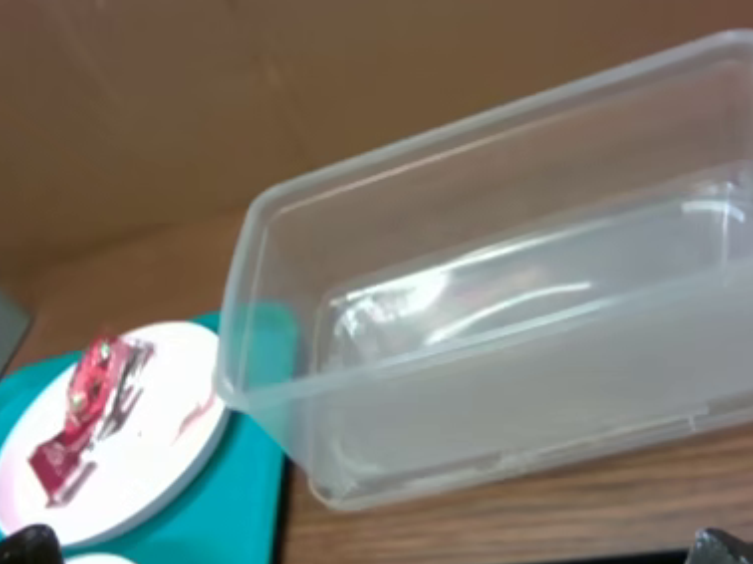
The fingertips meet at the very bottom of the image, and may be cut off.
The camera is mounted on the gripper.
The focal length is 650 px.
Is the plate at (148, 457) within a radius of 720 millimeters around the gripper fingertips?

yes

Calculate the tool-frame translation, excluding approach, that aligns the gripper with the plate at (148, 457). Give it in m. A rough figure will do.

In the gripper's frame, pointing the fingers straight at the plate at (148, 457) calls for a shift of 0.15 meters to the left and 0.19 meters down.

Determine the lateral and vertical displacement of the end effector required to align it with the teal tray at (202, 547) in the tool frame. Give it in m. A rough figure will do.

Aligning the claw with the teal tray at (202, 547) in gripper coordinates takes 0.10 meters to the left and 0.20 meters down.

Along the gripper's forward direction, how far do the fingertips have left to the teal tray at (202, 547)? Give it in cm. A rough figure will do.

The remaining forward travel before the fingers are even with the teal tray at (202, 547) is 21 centimeters.

